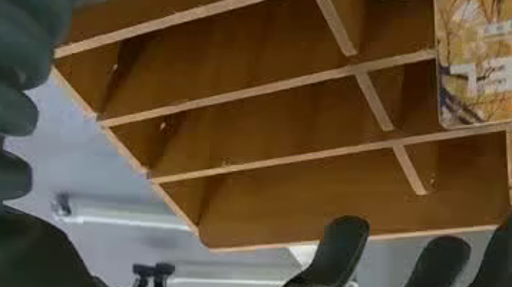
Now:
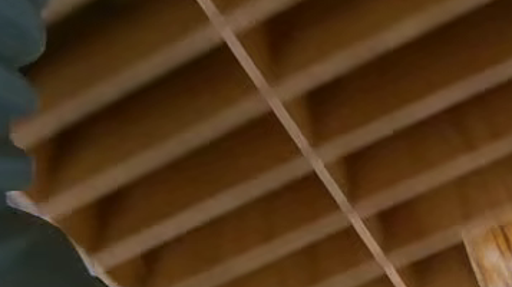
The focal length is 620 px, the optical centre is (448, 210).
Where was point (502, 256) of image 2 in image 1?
out of view
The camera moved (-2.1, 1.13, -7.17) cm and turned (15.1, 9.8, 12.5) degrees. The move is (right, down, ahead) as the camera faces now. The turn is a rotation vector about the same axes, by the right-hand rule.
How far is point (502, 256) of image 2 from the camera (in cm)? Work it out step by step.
In image 1: out of view, so can't triangulate
Estimated depth ≈ 23.8 cm
